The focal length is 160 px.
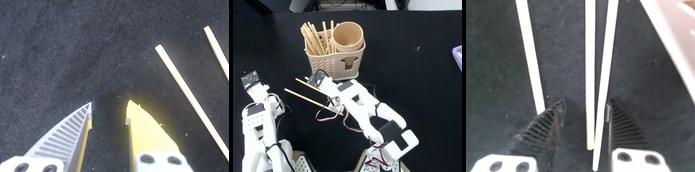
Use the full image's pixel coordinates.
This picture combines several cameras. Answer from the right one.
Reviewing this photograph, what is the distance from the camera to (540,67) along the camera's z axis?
11.5 cm

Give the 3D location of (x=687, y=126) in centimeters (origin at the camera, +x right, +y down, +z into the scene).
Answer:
(9.2, 3.6, 13.6)

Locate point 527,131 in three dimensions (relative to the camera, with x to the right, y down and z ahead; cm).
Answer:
(-3.0, 2.8, 9.5)

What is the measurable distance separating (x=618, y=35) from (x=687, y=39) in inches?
1.96

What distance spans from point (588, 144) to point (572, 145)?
1.3 centimetres

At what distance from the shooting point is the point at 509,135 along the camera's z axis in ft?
0.434

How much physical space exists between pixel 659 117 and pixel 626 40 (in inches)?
2.71

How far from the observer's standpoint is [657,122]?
0.134m

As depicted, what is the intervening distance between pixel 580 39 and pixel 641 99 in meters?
0.066

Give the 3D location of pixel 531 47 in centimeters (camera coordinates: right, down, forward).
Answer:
(-3.2, -2.5, 11.0)

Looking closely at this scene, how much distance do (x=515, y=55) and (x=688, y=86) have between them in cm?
13.0

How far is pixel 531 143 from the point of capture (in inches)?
3.50

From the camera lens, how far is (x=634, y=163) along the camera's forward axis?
74mm

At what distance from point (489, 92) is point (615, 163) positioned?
9.9cm

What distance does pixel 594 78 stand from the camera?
0.396 ft

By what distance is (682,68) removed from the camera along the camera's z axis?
0.121 metres

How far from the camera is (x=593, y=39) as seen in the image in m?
0.111

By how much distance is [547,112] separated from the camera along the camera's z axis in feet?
0.360
